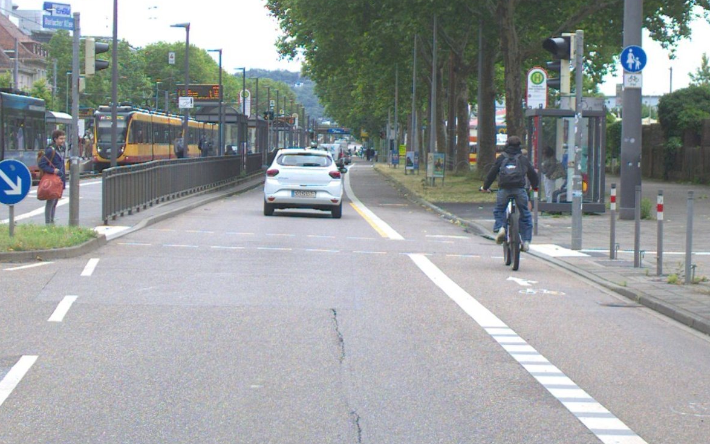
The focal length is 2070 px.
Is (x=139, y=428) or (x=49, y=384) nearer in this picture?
(x=139, y=428)

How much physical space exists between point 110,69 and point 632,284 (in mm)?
11089

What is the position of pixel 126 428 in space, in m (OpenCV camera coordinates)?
(-1.31, 1.17, 11.84)

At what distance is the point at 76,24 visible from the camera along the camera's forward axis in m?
32.6

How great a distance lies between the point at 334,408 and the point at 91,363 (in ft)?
9.10

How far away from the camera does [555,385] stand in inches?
578

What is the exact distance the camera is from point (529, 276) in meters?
26.7

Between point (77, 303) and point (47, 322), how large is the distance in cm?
203

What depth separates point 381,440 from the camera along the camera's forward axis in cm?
1162

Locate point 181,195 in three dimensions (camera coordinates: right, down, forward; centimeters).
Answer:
(-396, -60, 4731)

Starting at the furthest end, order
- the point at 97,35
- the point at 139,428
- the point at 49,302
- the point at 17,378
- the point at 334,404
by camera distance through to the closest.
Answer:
the point at 97,35 > the point at 49,302 > the point at 17,378 > the point at 334,404 > the point at 139,428

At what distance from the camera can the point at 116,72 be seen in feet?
109

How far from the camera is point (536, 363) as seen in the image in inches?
636

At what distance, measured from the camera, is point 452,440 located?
11.8 metres

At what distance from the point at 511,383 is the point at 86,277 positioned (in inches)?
396

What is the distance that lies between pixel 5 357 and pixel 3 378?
3.86ft

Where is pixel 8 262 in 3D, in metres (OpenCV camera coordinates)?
(-4.27, 0.50, 25.42)

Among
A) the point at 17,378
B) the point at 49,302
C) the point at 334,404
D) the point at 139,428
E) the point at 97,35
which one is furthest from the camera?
the point at 97,35

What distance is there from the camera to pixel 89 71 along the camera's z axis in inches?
1302

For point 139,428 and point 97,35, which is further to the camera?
point 97,35

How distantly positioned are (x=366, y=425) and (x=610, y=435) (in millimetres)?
1426

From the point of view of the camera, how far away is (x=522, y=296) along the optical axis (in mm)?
23205
